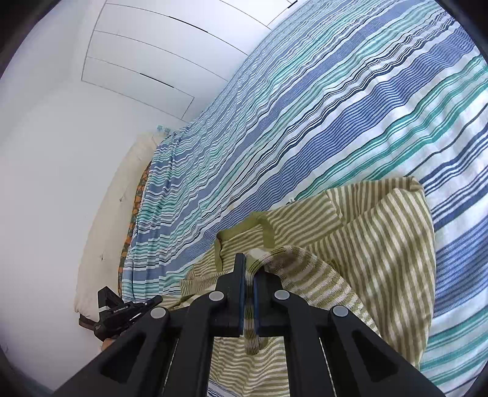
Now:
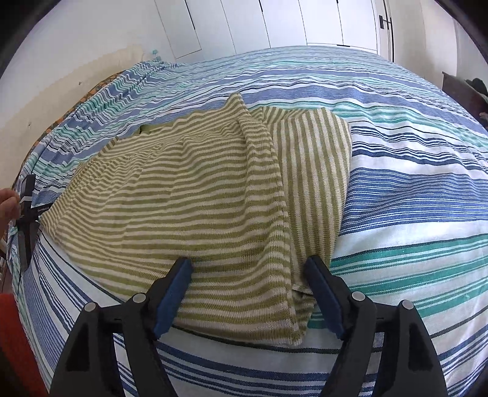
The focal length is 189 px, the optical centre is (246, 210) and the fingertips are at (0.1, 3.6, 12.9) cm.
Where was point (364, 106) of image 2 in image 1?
[409, 112]
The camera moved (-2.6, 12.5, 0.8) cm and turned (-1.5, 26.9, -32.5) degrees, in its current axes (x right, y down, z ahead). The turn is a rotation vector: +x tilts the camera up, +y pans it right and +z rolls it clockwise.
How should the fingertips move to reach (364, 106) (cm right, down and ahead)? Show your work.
In image 1: (409, 112)
Lens distortion: too large to triangulate
Depth by eye ≈ 18.6 cm
Right of the camera ≈ 15.6 cm
Down from the camera ≈ -13.7 cm
Offset = (right, down, depth) - fingertips = (15.6, -13.7, 18.6) - (0.1, 3.6, 12.9) = (15.5, -17.3, 5.7) cm
Between the fingers? no
